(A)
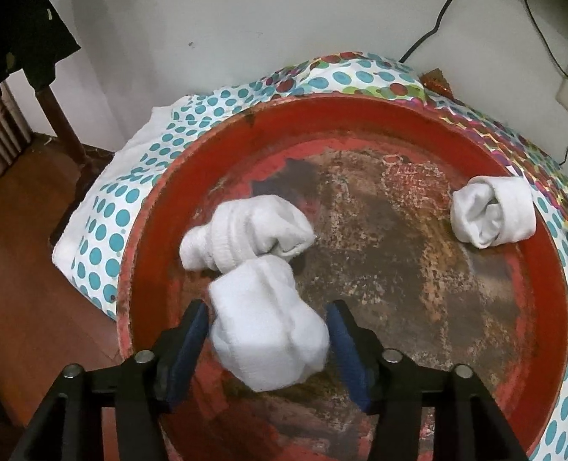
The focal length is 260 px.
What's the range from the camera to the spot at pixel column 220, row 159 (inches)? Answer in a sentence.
In this image, the depth of the spot at pixel column 220, row 159 is roughly 7.4 in.
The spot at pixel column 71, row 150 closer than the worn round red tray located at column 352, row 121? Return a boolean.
False
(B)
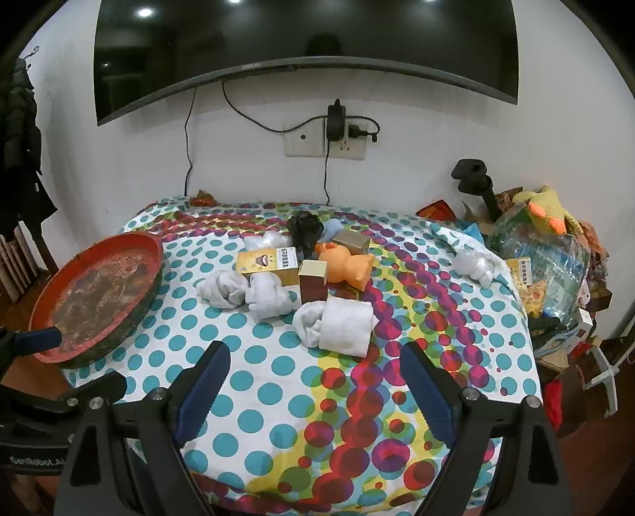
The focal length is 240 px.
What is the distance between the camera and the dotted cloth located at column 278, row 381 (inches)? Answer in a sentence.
The distance from the camera to the dotted cloth located at column 278, row 381 is 8.9 in.
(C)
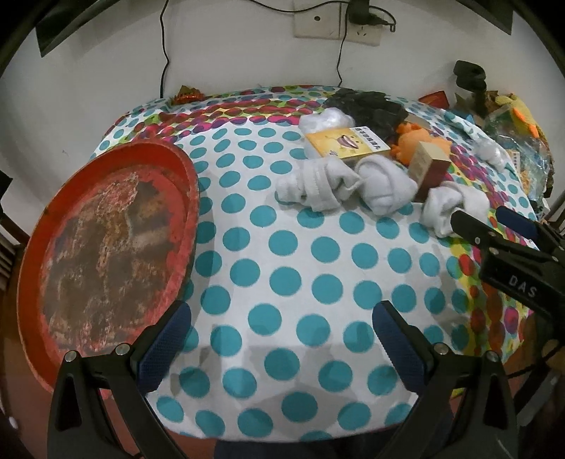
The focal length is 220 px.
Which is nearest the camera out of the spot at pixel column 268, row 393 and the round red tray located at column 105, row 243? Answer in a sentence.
Out of the spot at pixel column 268, row 393 and the round red tray located at column 105, row 243, closest to the camera is the spot at pixel column 268, row 393.
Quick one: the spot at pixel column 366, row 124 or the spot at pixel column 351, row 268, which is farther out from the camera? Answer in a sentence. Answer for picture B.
Comparing the spot at pixel column 351, row 268 with the spot at pixel column 366, row 124, the object at greater depth is the spot at pixel column 366, row 124.
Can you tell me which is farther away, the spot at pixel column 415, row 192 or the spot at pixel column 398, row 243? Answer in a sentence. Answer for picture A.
In terms of distance to the camera, between the spot at pixel column 415, row 192 and the spot at pixel column 398, row 243 the larger belongs to the spot at pixel column 415, row 192.
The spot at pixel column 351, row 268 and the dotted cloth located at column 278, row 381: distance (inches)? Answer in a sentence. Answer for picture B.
Going straight from the spot at pixel column 351, row 268 to the dotted cloth located at column 278, row 381 covers 6.4 in.
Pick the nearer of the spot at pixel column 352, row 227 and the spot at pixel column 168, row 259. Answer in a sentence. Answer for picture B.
In the depth comparison of the spot at pixel column 352, row 227 and the spot at pixel column 168, row 259, the closer one is the spot at pixel column 168, row 259.
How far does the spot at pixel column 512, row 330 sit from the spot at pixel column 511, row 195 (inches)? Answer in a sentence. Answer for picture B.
distance from the spot at pixel column 511, row 195 to the spot at pixel column 512, row 330 is roughly 13.6 in
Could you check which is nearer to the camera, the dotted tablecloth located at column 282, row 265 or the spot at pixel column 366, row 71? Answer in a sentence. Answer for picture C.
Of the dotted tablecloth located at column 282, row 265 and the spot at pixel column 366, row 71, the shallower in depth is the dotted tablecloth located at column 282, row 265.
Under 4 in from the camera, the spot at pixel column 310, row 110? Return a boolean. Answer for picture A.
False
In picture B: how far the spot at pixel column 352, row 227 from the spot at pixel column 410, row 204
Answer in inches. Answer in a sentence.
Between the spot at pixel column 352, row 227 and the spot at pixel column 410, row 204, the distance is 6.4 in.
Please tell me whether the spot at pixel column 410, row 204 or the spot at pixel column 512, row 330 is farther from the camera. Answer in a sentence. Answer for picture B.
Out of the spot at pixel column 410, row 204 and the spot at pixel column 512, row 330, the one further from the camera is the spot at pixel column 410, row 204.
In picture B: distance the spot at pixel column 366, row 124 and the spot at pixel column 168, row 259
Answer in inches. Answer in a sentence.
In the real scene, the spot at pixel column 366, row 124 and the spot at pixel column 168, row 259 are separated by 18.1 in, point to point.
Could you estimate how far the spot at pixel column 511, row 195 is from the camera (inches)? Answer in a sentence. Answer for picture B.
The estimated depth of the spot at pixel column 511, row 195 from the camera is 15.5 in.
